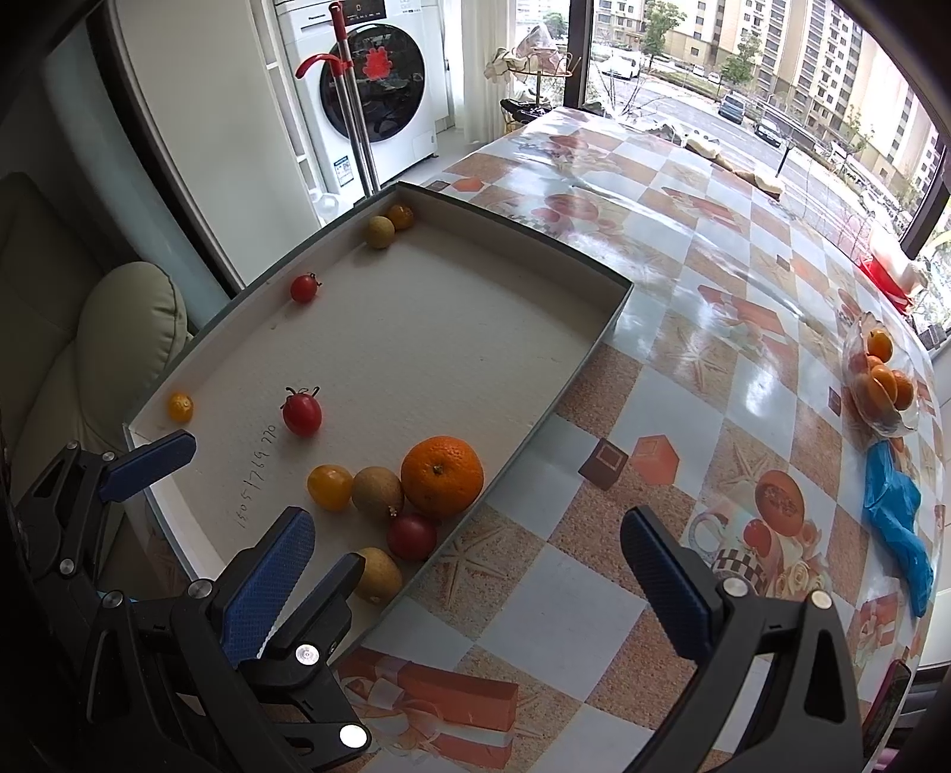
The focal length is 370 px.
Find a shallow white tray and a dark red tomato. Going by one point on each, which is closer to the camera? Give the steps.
Shallow white tray: pixel (523, 235), depth ≈ 23.0 cm
Dark red tomato: pixel (412, 537), depth ≈ 15.2 cm
Depths: 15.2 < 23.0
Closer to the camera: dark red tomato
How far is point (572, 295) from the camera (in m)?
0.233
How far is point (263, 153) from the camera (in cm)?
53.0
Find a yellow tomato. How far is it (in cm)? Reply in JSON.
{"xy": [330, 488], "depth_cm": 16.2}
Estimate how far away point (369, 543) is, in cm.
16.8
